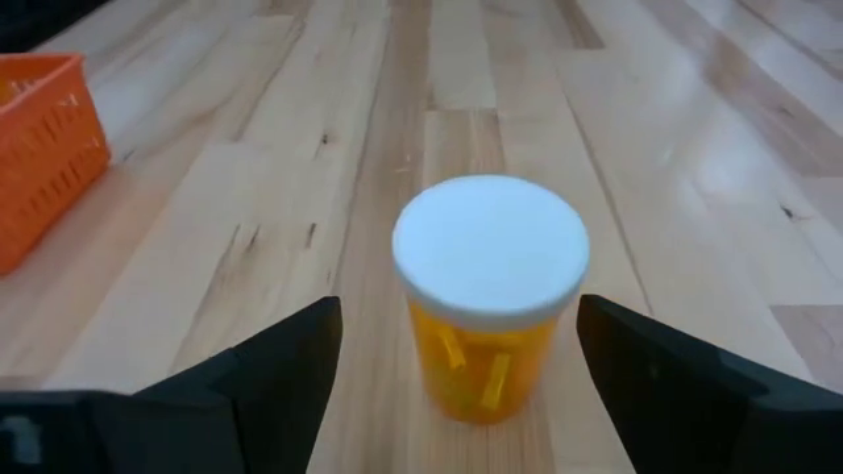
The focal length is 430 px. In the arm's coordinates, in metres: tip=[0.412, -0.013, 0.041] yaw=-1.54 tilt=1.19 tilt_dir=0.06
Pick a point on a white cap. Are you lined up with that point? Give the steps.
White cap: pixel (490, 237)
Going straight down, the gripper lands at: (464, 316)
Offset right in the picture ≈ 0.006 m
Offset up in the picture ≈ 0.000 m
Picture right, in the arm's axes = (cos(yaw), sin(yaw)) = (cos(-1.54), sin(-1.54)) = (0.031, -1.000)
Picture up, in the arm's axes = (-sin(yaw), cos(yaw)) = (1.000, 0.031)
Move = offset right · picture right + offset up · picture up = 0.006 · (0.031, -1.000) + 0.000 · (1.000, 0.031) = (0.000, -0.006) m
Target = tip + move = (0.412, -0.013) + (0.000, -0.006) = (0.412, -0.019) m
Length of the move = √(0.000² + (-0.006)²) = 0.006 m
Lined up (within 0.02 m)? 0.006 < 0.02, so yes
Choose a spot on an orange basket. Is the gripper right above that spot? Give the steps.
Orange basket: pixel (54, 146)
Going straight down, the gripper lands at: (464, 316)
Offset right in the picture ≈ -0.187 m
Offset up in the picture ≈ 0.110 m
Picture right, in the arm's axes = (cos(yaw), sin(yaw)) = (cos(-1.54), sin(-1.54)) = (0.031, -1.000)
Picture up, in the arm's axes = (-sin(yaw), cos(yaw)) = (1.000, 0.031)
Move = offset right · picture right + offset up · picture up = -0.187 · (0.031, -1.000) + 0.110 · (1.000, 0.031) = (0.104, 0.190) m
Target = tip + move = (0.412, -0.013) + (0.104, 0.190) = (0.516, 0.177) m
Length of the move = √(0.104² + 0.190²) = 0.217 m
Lined up (within 0.02 m)? 0.217 ≥ 0.02, so no
